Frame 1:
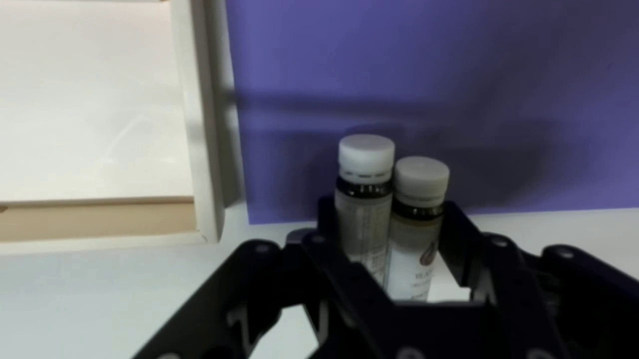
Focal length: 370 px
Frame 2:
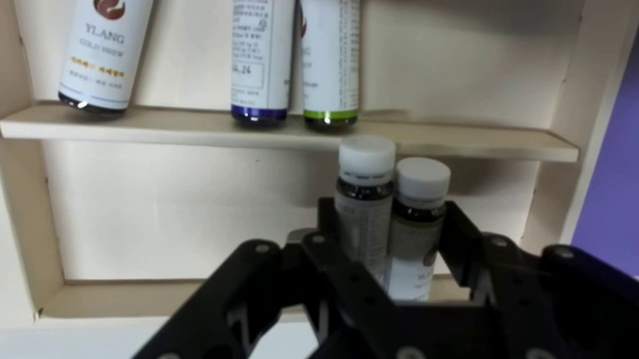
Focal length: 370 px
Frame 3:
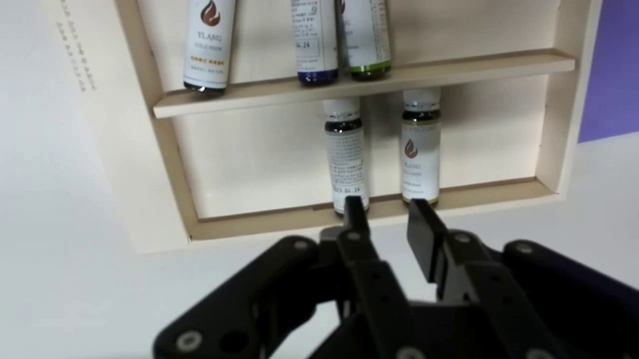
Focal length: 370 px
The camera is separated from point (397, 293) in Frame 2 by 6 in.
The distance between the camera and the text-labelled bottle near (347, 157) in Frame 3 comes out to 9 in.
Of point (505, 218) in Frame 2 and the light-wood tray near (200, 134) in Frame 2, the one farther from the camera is point (505, 218) in Frame 2.
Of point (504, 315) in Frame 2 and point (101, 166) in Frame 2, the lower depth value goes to point (504, 315) in Frame 2.
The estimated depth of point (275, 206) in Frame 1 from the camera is 7 in.
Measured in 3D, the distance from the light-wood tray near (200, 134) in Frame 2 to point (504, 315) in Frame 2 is 5 in.
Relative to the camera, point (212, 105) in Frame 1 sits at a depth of 6 in.
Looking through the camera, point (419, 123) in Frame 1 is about 6 in away.
